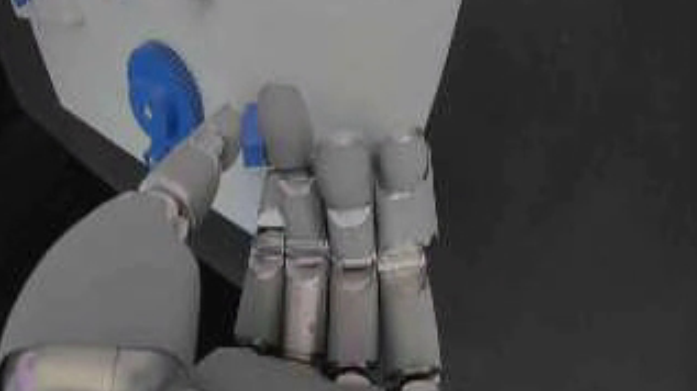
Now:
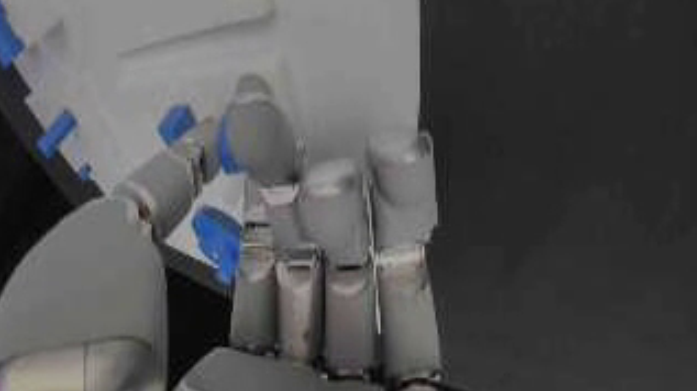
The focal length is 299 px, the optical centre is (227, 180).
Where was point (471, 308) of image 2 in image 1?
[474, 266]
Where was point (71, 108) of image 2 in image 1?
out of view
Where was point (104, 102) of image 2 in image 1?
out of view
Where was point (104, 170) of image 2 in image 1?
out of view
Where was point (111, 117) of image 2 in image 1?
out of view
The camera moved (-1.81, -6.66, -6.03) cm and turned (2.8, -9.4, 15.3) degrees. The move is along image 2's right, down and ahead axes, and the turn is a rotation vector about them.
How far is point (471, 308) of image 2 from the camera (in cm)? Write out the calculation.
Same point in image 1: (474, 266)
Lens distortion: too large to triangulate
Depth ≈ 15.4 cm
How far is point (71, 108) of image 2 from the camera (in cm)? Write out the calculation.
Same point in image 1: out of view, so can't triangulate
Depth ≈ 24.3 cm
